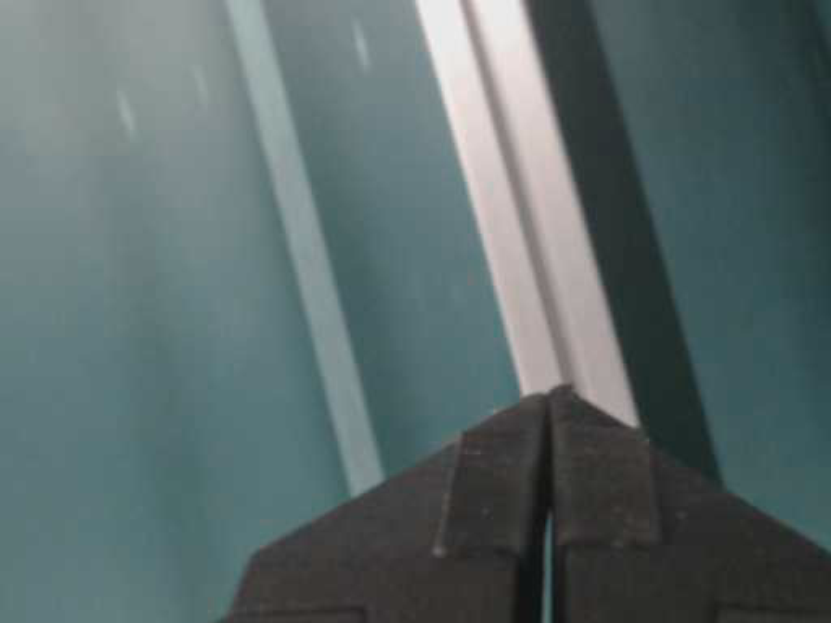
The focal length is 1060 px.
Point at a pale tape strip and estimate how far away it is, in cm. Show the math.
Location: (299, 242)
Opposite edges: (287, 248), (325, 238)
Size in pixels = √((325 − 287)² + (248 − 238)²) = 39 px
Actual size ≈ 1.4 cm
Depth = focal length × actual size ÷ size in pixels = 1060 × 1.4 ÷ 39 = 38.1 cm
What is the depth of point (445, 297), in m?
0.36
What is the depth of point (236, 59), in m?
0.37
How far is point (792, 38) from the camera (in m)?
0.35
